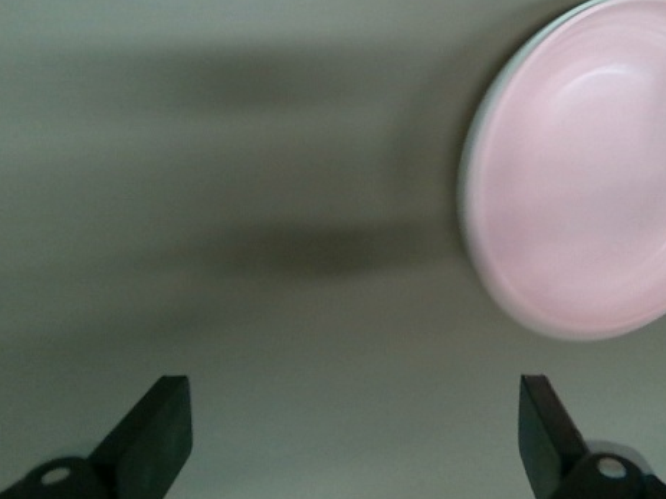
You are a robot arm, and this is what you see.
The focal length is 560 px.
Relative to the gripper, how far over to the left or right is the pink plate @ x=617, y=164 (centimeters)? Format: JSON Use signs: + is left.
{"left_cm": -14.3}
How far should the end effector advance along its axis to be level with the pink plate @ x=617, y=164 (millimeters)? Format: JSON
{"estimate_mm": 168}
